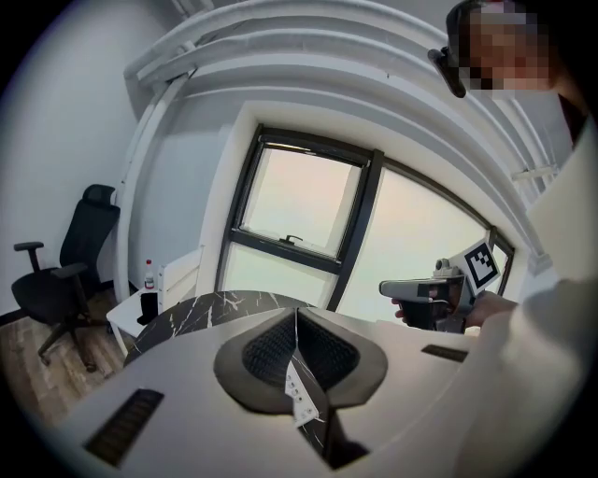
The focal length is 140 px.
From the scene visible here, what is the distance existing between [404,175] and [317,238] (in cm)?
88.2

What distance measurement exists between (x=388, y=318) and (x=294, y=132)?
5.688ft

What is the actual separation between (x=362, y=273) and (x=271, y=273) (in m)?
0.709

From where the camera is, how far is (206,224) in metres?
0.768

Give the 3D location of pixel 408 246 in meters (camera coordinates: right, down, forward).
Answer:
(0.902, 0.063, 0.960)

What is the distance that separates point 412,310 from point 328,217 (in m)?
0.901

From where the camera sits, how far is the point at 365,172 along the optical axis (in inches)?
35.47

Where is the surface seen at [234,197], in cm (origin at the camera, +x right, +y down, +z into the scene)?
(-46.1, -31.3, 98.4)

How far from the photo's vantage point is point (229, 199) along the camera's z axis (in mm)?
942

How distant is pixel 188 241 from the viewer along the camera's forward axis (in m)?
0.757

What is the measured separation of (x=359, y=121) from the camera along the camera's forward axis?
2.098 feet

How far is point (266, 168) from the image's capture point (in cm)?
104.3

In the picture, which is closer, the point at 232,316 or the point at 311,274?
the point at 232,316

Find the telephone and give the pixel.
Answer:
[300,397]

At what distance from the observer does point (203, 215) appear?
0.736 m

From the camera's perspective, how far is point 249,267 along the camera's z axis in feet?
3.645

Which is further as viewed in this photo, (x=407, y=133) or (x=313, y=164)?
(x=313, y=164)

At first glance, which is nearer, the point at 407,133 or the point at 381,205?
the point at 407,133
